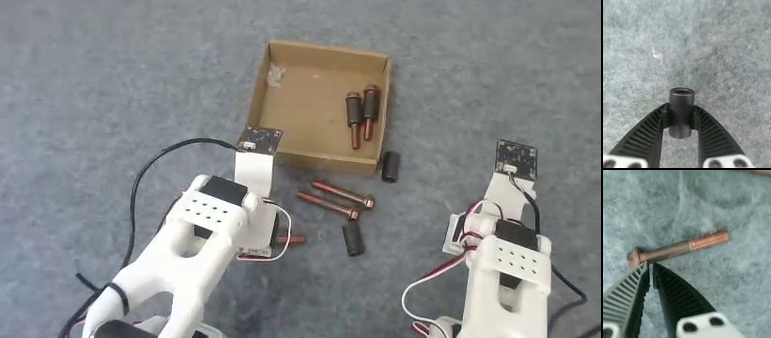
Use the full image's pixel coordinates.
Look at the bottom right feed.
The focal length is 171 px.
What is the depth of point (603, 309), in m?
0.084
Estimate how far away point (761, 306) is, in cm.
17.1
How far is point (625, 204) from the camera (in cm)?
12.2
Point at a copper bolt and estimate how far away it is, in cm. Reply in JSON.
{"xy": [678, 248], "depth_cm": 13.3}
